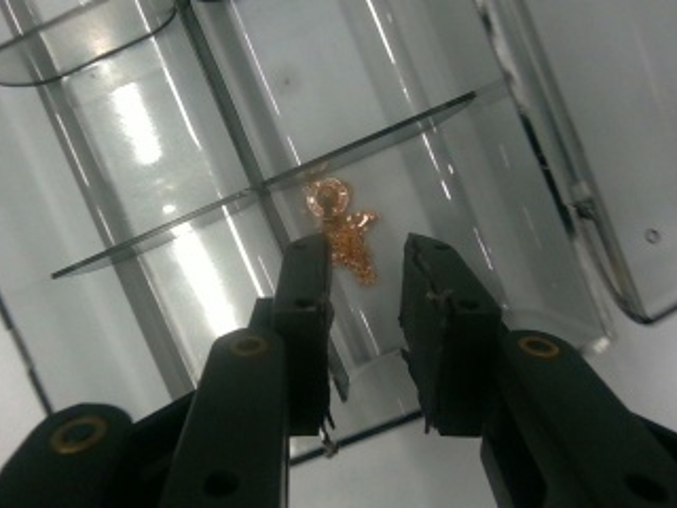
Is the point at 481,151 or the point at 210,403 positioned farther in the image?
the point at 481,151

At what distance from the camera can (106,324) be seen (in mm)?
142

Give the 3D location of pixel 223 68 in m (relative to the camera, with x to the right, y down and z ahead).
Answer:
(-0.034, -0.055, 0.135)

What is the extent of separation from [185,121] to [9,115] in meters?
0.06

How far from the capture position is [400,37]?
0.13 m

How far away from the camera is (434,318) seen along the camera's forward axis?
3.13 inches

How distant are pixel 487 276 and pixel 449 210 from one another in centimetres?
2.3

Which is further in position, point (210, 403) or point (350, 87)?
point (350, 87)

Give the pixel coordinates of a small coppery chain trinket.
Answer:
[345,227]

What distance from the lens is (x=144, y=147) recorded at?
0.14 metres

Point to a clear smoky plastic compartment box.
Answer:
(191, 191)

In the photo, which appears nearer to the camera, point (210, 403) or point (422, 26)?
point (210, 403)

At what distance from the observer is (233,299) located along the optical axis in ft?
0.46

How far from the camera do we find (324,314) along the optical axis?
0.08 meters

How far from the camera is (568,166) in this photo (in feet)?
0.31

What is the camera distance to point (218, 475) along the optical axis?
5.0 centimetres

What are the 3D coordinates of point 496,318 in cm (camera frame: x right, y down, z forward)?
(2.5, 1.0, 7.4)

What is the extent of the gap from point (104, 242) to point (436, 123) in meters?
0.11

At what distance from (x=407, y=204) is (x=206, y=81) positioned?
7.0 centimetres
